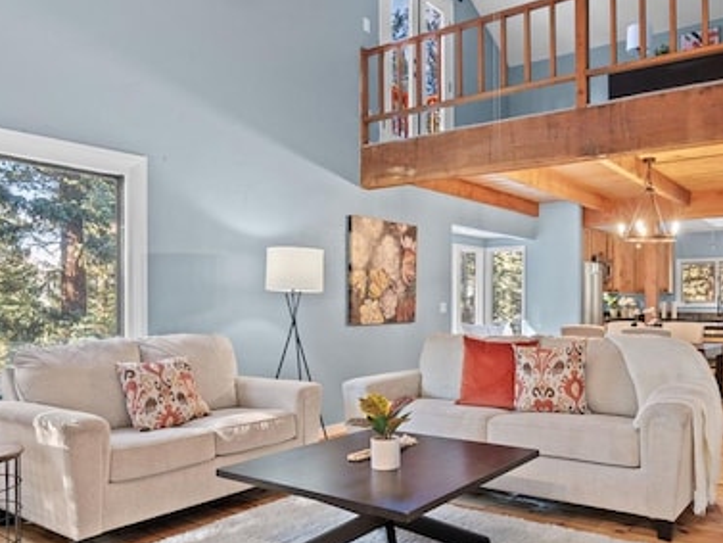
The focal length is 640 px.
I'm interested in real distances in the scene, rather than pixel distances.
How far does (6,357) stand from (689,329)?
549 centimetres

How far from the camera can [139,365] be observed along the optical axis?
3.56 meters

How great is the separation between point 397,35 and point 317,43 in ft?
4.30

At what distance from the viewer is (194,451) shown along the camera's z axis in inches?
127

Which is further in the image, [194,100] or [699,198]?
[699,198]

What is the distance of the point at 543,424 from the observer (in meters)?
3.21

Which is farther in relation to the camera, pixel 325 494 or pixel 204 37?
pixel 204 37

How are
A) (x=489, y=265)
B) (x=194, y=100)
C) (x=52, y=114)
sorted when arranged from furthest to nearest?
(x=489, y=265)
(x=194, y=100)
(x=52, y=114)

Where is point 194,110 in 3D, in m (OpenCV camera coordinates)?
(-1.11, -1.09, 4.55)

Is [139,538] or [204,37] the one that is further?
[204,37]

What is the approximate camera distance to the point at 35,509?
3102 mm

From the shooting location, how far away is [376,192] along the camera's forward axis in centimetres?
604

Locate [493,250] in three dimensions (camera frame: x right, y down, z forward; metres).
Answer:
(1.85, -0.29, 8.74)

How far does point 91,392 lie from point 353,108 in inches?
134

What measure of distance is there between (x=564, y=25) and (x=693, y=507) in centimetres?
639

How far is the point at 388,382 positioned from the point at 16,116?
254 centimetres

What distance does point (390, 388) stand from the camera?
4.08 metres

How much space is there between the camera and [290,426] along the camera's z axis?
12.2ft

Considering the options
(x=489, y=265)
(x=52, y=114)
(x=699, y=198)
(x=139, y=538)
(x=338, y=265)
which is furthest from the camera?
(x=489, y=265)

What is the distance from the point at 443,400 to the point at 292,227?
1978 mm

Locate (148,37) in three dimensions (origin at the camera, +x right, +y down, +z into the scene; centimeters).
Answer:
(-131, -147, 427)

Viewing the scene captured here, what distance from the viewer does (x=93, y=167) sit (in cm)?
401

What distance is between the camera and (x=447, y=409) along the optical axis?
3.71m
